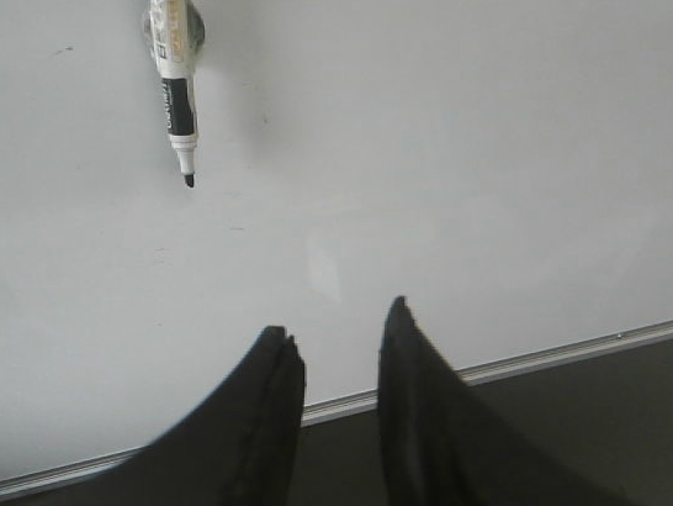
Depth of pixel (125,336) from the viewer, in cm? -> about 38.9 cm
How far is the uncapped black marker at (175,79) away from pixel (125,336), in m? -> about 0.178 m
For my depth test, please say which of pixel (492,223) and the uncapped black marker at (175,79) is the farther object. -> pixel (492,223)
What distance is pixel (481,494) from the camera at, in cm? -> about 6.8 cm
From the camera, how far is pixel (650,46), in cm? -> about 35.2 cm
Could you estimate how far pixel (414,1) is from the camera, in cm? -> about 31.6 cm
